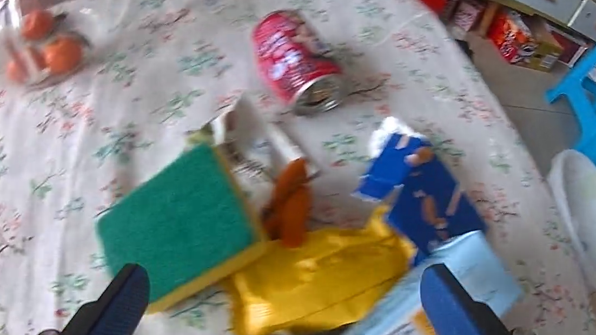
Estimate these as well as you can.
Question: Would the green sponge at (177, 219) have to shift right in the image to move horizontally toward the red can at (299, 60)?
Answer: yes

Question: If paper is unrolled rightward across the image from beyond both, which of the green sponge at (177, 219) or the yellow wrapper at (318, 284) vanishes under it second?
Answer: the yellow wrapper

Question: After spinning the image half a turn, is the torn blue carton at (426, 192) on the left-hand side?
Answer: yes

